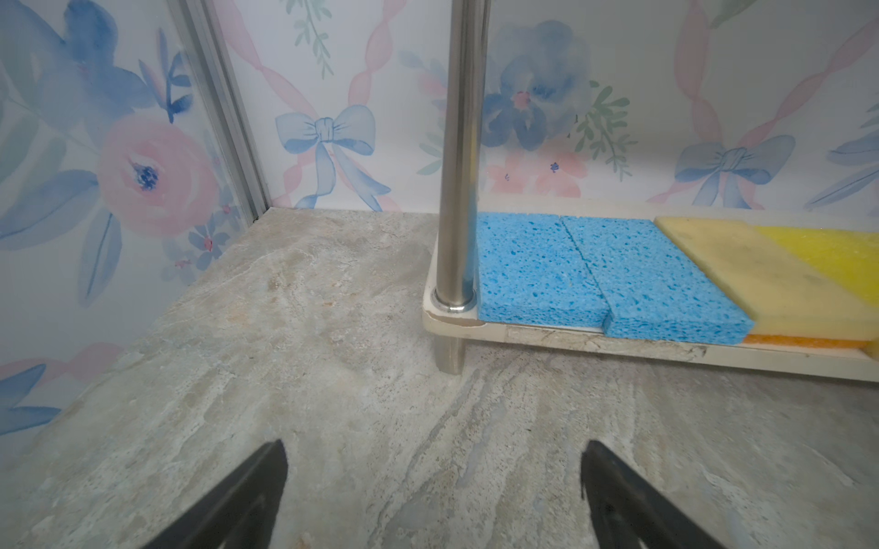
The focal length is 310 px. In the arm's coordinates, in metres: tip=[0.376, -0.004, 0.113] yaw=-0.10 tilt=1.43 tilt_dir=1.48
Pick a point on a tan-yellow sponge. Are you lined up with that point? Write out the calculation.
Tan-yellow sponge: pixel (794, 304)
Where the gripper would land if it went straight down: below the picture
Gap right in the picture ≈ 0.208 m
Gap up in the picture ≈ 0.088 m
Picture right, in the arm's axes = (cos(yaw), sin(yaw)) = (cos(-0.10), sin(-0.10)) = (0.995, -0.100)
Picture up, in the arm's axes = (-sin(yaw), cos(yaw)) = (0.100, 0.995)
Move = gap right · picture right + gap up · picture up = 0.208 · (0.995, -0.100) + 0.088 · (0.100, 0.995) = (0.216, 0.067) m
Target = tip + move = (0.376, -0.004) + (0.216, 0.067) = (0.592, 0.063) m
Distance to move = √(0.216² + 0.067²) = 0.226 m
Lined up (within 0.02 m)? 0.226 ≥ 0.02, so no
